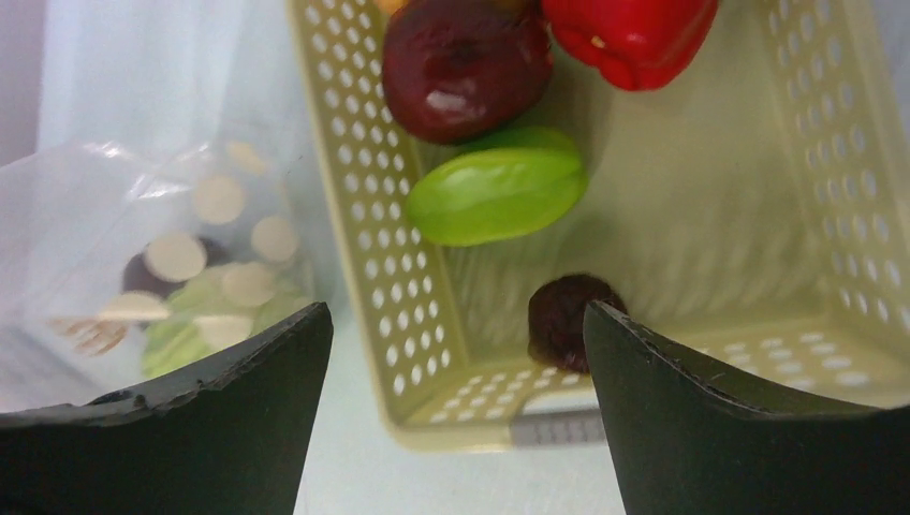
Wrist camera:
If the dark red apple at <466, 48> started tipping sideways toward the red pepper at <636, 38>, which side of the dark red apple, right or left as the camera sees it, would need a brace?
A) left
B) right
B)
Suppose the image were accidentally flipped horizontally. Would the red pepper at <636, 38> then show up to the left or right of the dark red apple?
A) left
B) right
A)
